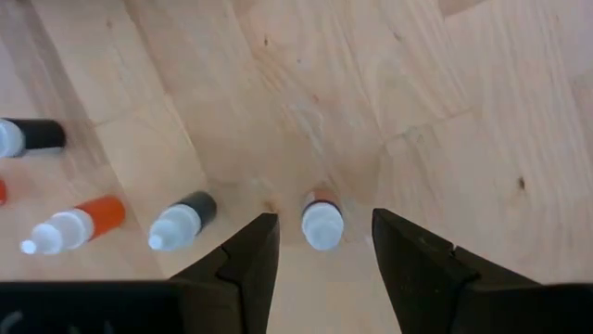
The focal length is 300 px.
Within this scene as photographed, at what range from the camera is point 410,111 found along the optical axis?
14.9 cm

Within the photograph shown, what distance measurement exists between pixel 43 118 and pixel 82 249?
7.4 cm

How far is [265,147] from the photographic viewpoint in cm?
15.5

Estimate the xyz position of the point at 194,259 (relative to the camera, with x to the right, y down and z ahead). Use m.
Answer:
(-0.057, 0.050, 0.166)

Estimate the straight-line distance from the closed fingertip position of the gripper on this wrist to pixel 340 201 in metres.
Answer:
0.050

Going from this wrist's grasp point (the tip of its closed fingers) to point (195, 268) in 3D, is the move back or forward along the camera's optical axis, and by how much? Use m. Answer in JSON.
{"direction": "back", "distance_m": 0.046}

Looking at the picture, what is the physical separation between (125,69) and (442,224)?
0.599 ft

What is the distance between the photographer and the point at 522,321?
0.149 ft

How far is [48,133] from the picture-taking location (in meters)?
0.149

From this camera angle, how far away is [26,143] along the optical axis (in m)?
0.137

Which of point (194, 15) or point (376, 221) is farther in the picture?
point (194, 15)

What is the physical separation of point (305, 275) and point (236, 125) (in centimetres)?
8.8

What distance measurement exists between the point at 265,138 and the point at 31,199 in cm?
13.6

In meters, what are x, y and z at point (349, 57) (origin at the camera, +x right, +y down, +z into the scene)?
(0.026, -0.054, 0.147)

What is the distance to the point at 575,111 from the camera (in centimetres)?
14.7

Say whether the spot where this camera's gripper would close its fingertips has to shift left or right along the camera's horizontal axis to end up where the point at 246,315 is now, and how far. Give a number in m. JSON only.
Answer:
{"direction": "left", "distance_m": 0.021}

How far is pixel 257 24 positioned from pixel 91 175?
0.119 m

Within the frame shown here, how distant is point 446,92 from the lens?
0.147 metres

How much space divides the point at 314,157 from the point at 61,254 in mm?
154

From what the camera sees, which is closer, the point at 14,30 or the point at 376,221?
the point at 376,221

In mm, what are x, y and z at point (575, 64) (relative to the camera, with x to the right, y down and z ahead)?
(133, -50, 143)

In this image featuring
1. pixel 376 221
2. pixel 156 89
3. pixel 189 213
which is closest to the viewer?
pixel 376 221

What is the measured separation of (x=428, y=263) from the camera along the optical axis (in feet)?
0.229

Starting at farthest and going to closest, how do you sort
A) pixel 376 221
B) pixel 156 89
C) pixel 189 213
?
pixel 156 89 > pixel 189 213 > pixel 376 221

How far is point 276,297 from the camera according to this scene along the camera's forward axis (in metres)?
0.167

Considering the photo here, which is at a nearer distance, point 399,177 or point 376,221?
point 376,221

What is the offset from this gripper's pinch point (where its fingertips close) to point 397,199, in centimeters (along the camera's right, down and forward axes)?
(4.1, -0.2, 4.7)
